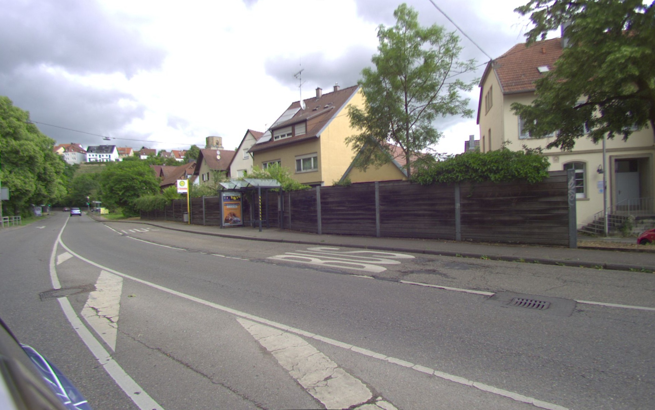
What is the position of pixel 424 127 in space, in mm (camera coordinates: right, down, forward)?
(3885, -2835, 12955)

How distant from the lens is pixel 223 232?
1863cm

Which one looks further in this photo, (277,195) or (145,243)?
(277,195)

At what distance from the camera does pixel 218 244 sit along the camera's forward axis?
1404 centimetres

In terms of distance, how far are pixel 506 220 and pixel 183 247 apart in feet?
39.2

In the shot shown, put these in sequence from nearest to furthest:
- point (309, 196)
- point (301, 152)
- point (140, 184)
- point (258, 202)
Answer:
1. point (309, 196)
2. point (258, 202)
3. point (301, 152)
4. point (140, 184)

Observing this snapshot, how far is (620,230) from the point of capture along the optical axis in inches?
689

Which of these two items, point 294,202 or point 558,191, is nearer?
point 558,191

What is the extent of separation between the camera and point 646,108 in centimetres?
1044

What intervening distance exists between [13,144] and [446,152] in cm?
4942

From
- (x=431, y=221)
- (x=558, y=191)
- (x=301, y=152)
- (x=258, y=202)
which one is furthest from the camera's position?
(x=301, y=152)

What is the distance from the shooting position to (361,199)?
13.5 m

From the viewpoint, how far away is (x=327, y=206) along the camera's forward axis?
14.7m

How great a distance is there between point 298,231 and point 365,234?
14.7 ft

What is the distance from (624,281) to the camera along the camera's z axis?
6.10m

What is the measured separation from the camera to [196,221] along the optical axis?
2587 centimetres

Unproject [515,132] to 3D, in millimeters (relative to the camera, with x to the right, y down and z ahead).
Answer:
(11900, -4284, 21018)

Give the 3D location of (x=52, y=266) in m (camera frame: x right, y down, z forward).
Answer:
(-7.33, 1.65, 9.26)

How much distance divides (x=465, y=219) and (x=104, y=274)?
10208 millimetres

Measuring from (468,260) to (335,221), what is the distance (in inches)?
264

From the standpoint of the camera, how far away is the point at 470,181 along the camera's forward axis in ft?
35.5

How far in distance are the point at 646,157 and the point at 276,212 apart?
21.4 m
